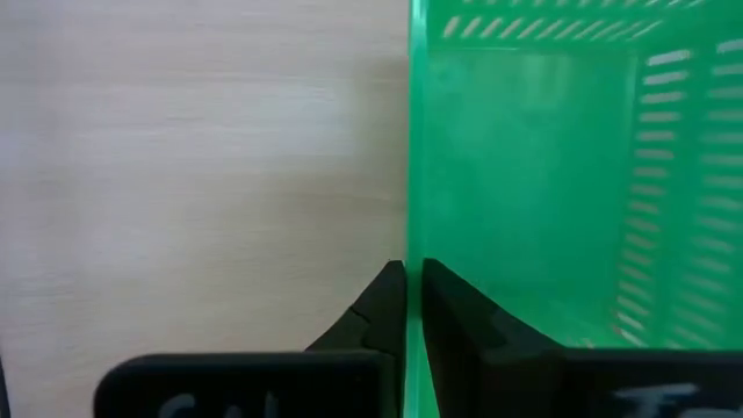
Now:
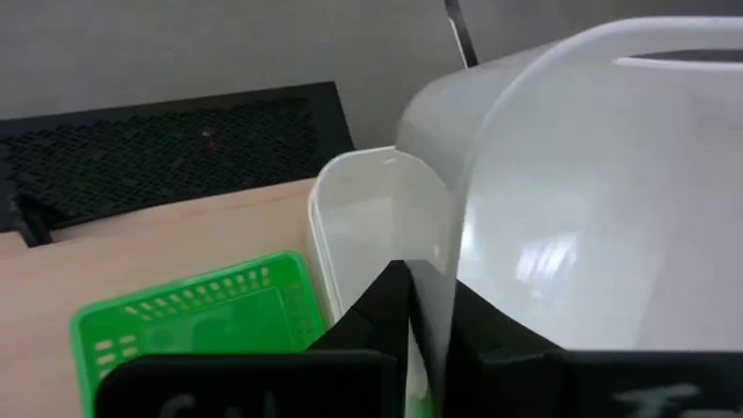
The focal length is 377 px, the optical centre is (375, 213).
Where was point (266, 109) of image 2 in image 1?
out of view
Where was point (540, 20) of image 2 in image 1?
out of view
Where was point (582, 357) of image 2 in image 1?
on the gripper
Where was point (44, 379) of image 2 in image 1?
[270, 114]
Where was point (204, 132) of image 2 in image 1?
out of view
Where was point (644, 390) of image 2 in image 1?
on the gripper
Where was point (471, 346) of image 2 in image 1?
on the gripper
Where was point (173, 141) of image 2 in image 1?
out of view
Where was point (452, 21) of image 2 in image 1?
out of view
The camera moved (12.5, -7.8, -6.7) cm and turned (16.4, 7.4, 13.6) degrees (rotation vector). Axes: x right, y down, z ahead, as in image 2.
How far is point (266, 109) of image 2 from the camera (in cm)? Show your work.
In image 1: out of view, so can't triangulate
Depth by eye ≈ 72.2 cm
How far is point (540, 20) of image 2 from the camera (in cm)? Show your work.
In image 1: out of view, so can't triangulate
Depth by eye ≈ 178.3 cm
